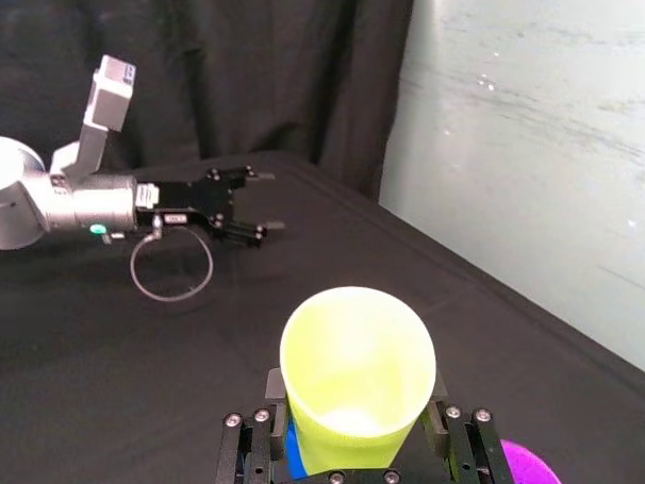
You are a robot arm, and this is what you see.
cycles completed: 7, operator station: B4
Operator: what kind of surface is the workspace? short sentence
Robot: It's a table covered with a dark, plain cloth.
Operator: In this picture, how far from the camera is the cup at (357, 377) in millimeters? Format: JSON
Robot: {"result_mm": 184}
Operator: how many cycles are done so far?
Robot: 7 cycles
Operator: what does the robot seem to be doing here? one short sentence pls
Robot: It seems to be picking up or moving a yellow cup with its gripper.
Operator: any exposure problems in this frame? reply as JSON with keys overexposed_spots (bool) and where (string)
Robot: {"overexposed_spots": true, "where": "inside the yellow cup"}
